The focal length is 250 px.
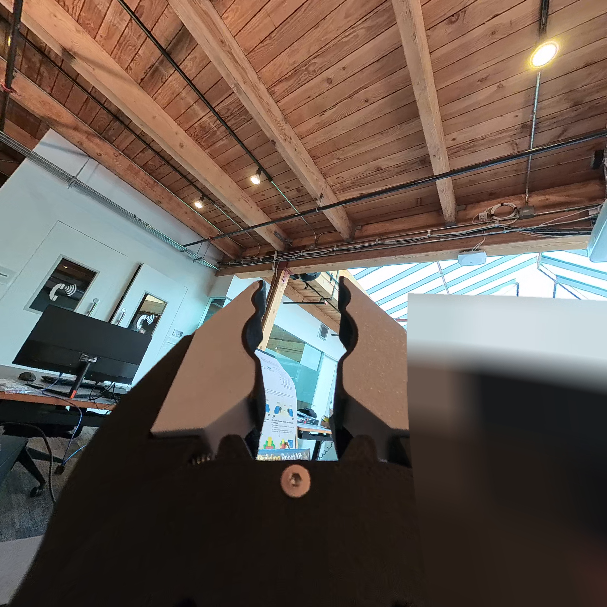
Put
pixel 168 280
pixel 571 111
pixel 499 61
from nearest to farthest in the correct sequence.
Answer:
pixel 499 61
pixel 571 111
pixel 168 280

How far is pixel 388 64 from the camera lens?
1.872 m

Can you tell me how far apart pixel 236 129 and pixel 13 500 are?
3466 millimetres

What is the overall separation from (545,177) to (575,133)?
1.351 feet

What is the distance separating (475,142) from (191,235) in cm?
457.1

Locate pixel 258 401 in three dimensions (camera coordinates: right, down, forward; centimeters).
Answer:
(-1.3, 2.8, 7.3)

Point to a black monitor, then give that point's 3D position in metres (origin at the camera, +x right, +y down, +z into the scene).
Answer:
(82, 345), at (-1.231, 0.231, 1.417)

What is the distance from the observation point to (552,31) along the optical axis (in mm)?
1529

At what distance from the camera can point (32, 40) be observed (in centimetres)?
242.4

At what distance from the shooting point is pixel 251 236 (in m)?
4.658

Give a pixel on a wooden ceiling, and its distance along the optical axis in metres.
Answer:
(295, 115), 2.397 metres

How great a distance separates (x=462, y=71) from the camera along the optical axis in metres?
1.802

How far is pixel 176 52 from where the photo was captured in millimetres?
2184

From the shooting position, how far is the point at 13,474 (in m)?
1.858

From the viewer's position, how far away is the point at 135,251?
421.9 centimetres

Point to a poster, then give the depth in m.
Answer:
(279,394), 0.870 m

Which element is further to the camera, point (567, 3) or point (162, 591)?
point (567, 3)

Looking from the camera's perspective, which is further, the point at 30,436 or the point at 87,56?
the point at 87,56

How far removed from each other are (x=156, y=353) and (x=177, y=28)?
167.15 inches

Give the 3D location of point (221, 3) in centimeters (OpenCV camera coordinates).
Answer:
(-58.0, -212.7, 180.8)
